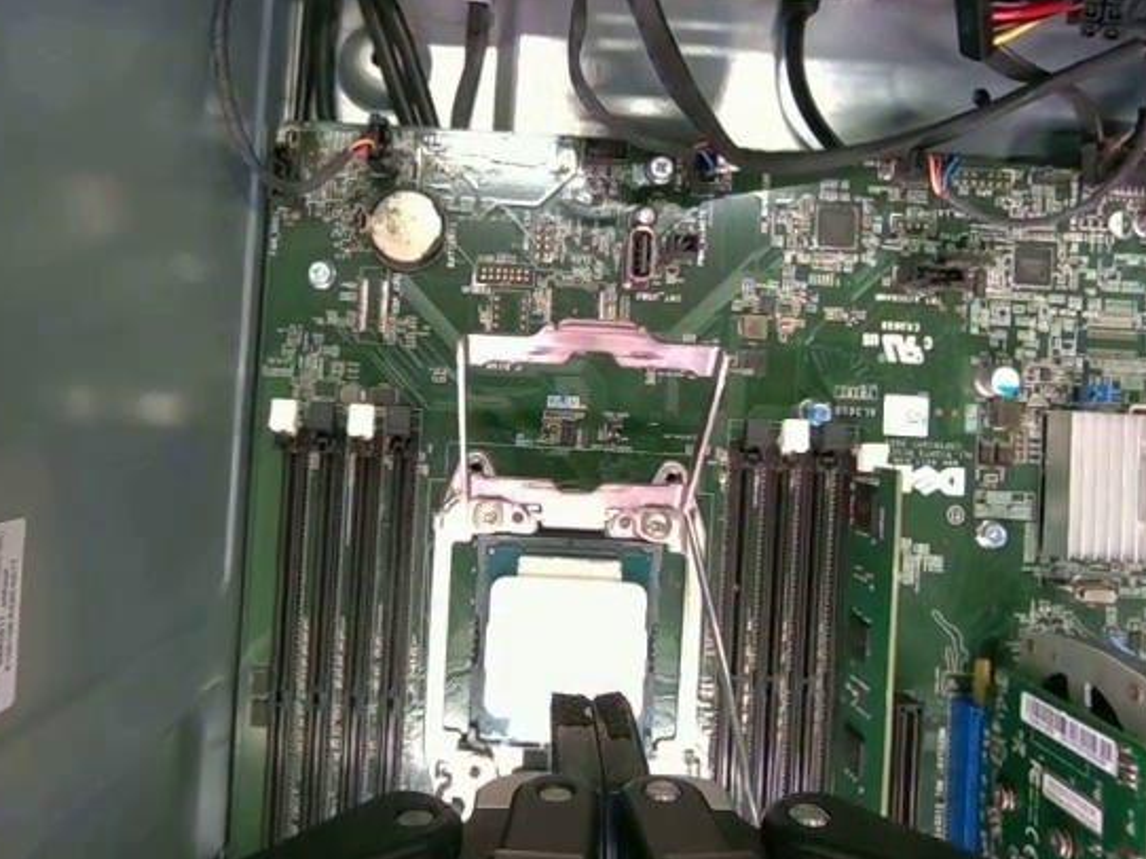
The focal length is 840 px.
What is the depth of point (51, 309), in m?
0.13
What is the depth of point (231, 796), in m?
0.23
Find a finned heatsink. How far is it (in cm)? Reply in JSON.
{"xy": [1136, 483], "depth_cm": 23.0}
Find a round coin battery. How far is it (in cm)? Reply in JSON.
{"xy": [409, 227], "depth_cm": 23.2}
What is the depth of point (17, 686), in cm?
13.3
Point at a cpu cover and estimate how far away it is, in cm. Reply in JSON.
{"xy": [588, 343], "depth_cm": 23.6}
